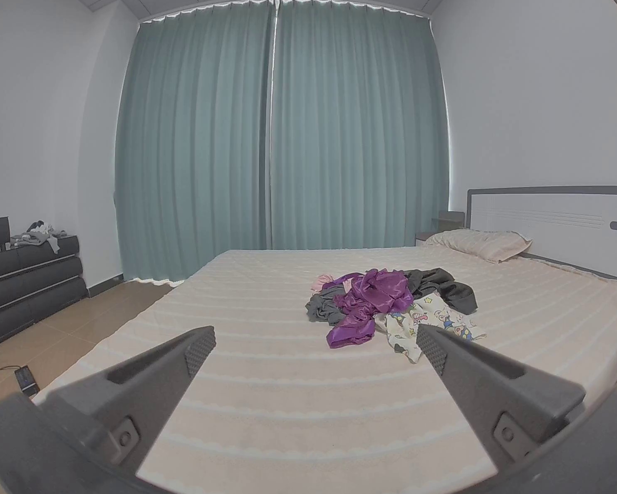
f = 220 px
Which lies at a shorter distance from the camera: the point at 267,238 or the point at 329,335?
Options: the point at 267,238 | the point at 329,335
the point at 329,335
How far do you reckon the point at 419,210 is from the point at 267,238?
Options: 6.28 meters | 0.67 meters | 1.42 meters | 2.98 meters
1.42 meters
Now determine: the point at 419,210 or the point at 260,349, which is farther from the camera?
Options: the point at 419,210 | the point at 260,349
the point at 419,210
Estimate the distance from the camera to the point at 139,178.
Options: 2.97 meters | 1.65 meters
1.65 meters
Along the optical axis, what's the offset from the point at 215,284 to the point at 213,81?
Options: 0.63 meters | 1.20 meters
0.63 meters
distance from the point at 139,178 to the point at 213,81?
Options: 0.71 meters | 0.27 meters | 0.44 meters | 1.13 meters
1.13 meters
